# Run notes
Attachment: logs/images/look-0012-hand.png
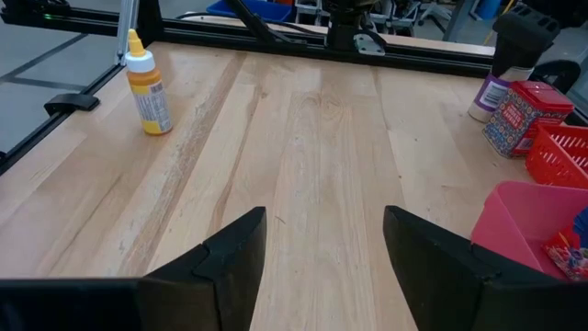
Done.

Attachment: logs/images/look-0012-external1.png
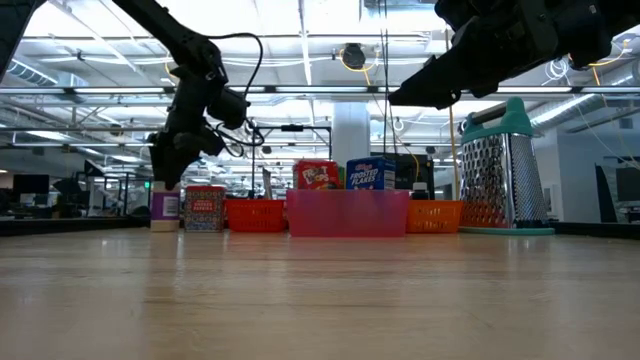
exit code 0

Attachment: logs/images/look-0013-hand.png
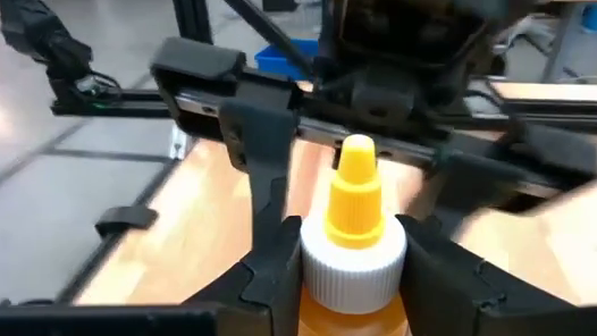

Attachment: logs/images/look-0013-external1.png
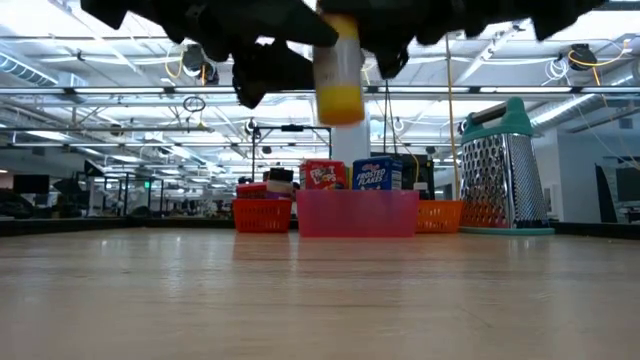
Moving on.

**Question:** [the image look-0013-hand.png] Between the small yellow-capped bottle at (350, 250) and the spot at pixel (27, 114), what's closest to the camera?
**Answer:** The small yellow-capped bottle at (350, 250)

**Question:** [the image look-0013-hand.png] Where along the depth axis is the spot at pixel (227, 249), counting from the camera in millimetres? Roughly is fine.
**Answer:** 352mm

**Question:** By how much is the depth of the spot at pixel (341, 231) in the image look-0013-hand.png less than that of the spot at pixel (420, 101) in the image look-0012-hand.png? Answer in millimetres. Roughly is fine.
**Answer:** 403mm

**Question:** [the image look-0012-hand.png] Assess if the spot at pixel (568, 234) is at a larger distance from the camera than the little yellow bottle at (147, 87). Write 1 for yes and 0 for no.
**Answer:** 0

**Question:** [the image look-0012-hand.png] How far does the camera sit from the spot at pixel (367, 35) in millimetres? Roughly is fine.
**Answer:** 580mm

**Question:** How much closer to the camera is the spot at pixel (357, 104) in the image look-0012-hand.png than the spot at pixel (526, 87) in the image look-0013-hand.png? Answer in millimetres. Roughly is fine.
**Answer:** 122mm

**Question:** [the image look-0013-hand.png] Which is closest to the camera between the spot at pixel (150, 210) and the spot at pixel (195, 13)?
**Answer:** The spot at pixel (150, 210)

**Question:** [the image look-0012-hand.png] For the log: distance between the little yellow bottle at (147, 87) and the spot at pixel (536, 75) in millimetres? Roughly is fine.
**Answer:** 659mm

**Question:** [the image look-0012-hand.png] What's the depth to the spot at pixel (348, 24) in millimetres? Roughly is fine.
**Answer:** 531mm

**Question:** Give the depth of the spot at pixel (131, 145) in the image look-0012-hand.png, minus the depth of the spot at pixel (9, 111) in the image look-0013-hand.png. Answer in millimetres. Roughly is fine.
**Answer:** -2411mm

